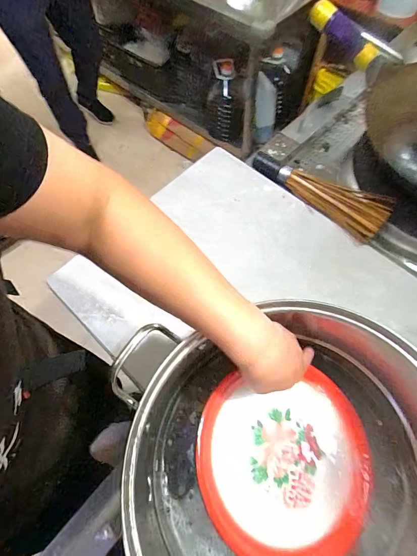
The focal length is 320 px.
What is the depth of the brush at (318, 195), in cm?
67.5
